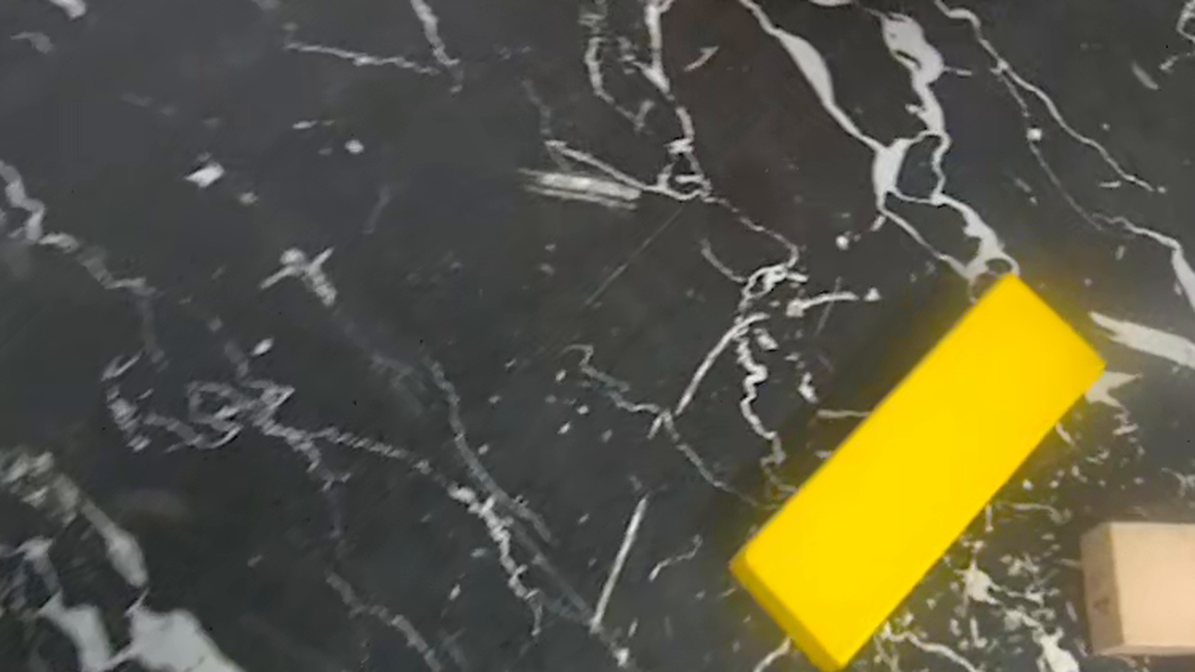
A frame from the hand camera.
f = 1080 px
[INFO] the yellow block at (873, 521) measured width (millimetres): 30
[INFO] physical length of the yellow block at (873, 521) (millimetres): 91
